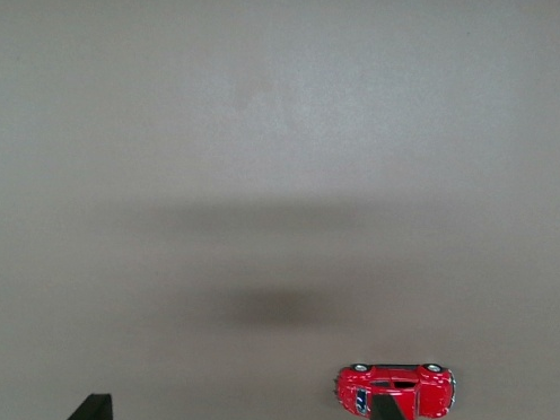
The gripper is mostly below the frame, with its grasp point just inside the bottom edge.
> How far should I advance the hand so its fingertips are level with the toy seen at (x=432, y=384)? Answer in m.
0.197 m
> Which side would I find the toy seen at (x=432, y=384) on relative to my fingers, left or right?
right
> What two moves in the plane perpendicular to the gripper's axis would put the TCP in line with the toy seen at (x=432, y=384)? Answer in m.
0.147 m right, then 0.079 m down
